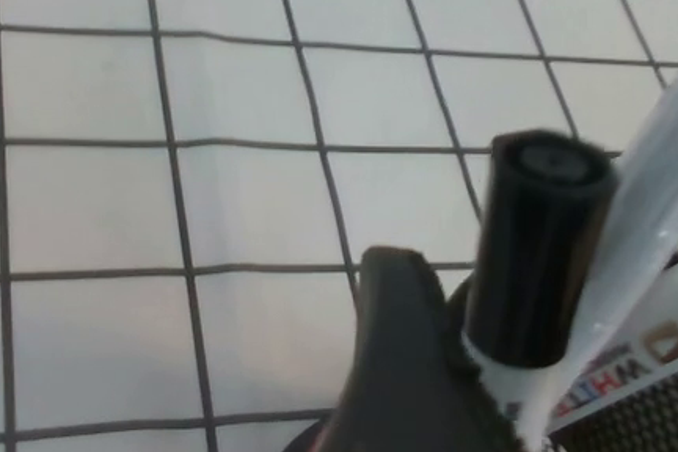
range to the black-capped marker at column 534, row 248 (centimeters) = 12.2
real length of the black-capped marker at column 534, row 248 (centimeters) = 3.8
